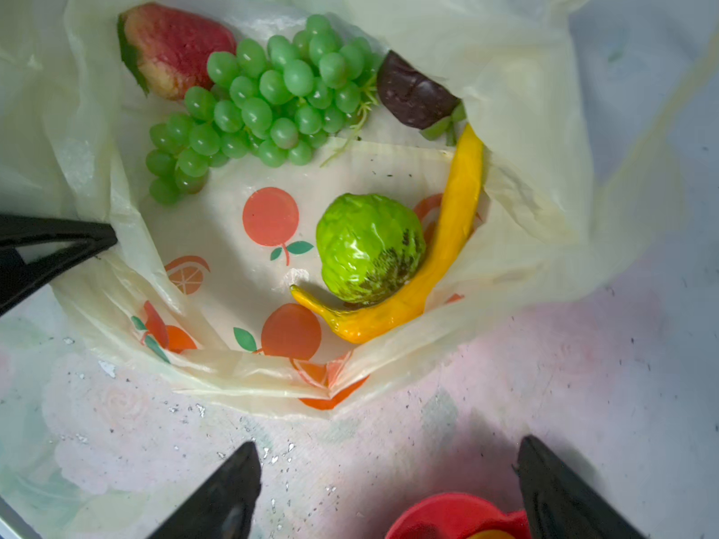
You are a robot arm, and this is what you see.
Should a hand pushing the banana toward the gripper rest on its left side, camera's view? no
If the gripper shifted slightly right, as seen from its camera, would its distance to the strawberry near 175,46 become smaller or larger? larger
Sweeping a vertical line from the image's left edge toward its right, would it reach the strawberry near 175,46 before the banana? yes
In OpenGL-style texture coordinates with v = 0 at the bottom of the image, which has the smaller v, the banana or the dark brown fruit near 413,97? the banana
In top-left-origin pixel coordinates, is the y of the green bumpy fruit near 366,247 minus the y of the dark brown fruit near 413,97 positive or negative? positive
